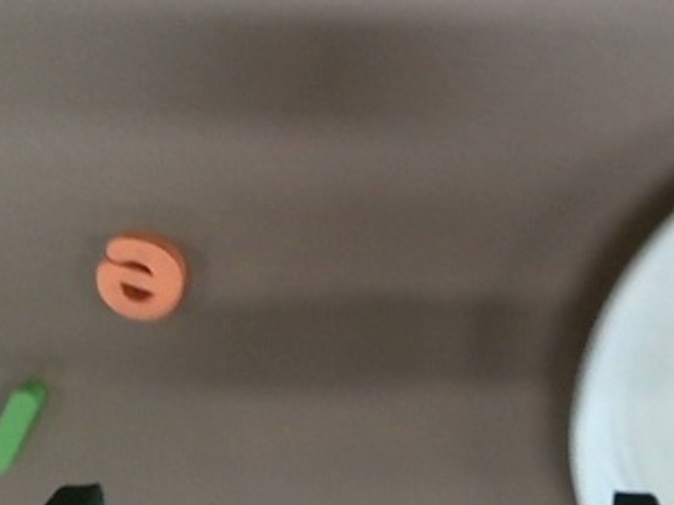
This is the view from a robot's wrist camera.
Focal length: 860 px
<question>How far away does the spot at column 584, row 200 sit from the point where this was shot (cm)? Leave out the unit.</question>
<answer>25.6</answer>
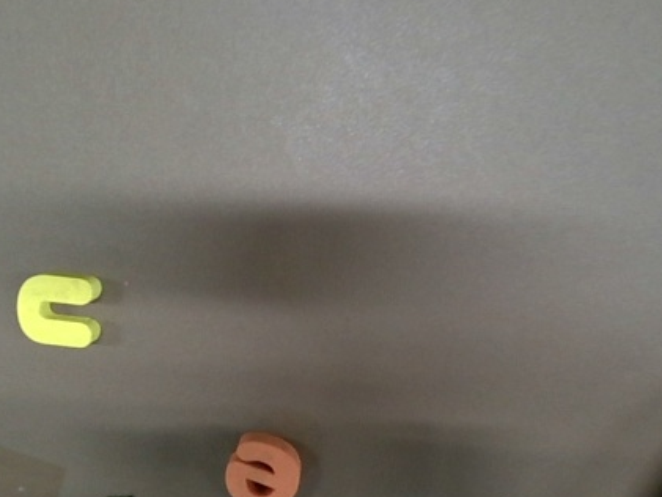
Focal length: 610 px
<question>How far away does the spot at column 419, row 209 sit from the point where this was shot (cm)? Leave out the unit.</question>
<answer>19.9</answer>
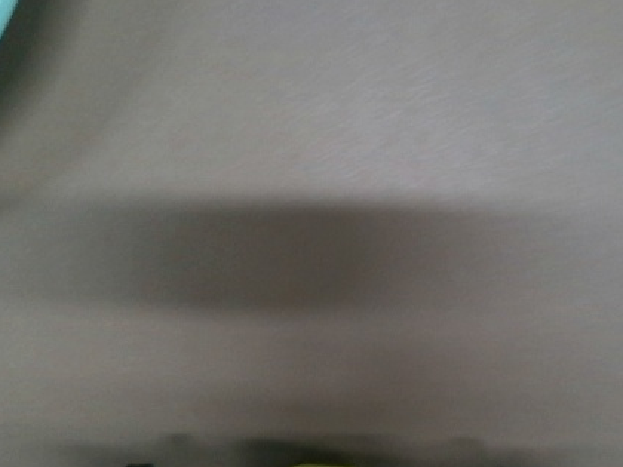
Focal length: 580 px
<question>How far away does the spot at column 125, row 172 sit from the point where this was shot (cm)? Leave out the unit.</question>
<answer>16.7</answer>
